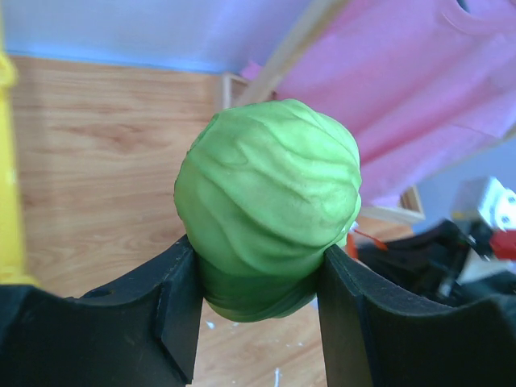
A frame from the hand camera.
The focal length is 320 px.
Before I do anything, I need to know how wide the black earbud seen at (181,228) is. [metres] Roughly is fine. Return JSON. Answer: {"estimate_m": null}
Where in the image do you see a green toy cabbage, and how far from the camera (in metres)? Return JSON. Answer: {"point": [268, 201], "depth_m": 0.10}
